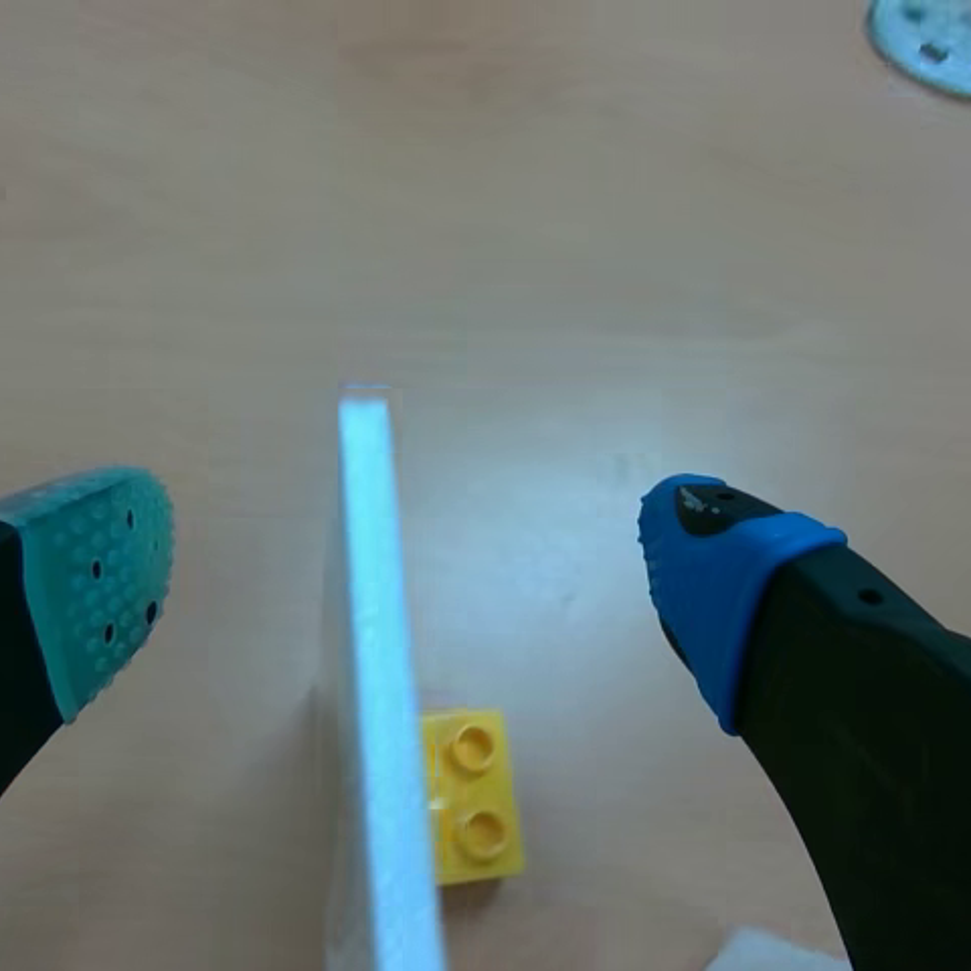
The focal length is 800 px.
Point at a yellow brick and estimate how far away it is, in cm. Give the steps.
Pixel: (470, 796)
Edge pixels: (462, 709), (481, 880)
Apparent size = √((481 − 462)² + (880 − 709)²) = 172 px
True size ≈ 3.4 cm
Distance = focal length × true size / apparent size = 800 × 3.4 / 172 = 15.8 cm
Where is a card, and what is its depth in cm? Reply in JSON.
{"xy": [377, 587], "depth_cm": 8.7}
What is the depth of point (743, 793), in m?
0.18
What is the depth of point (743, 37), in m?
0.34
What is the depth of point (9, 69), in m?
0.26
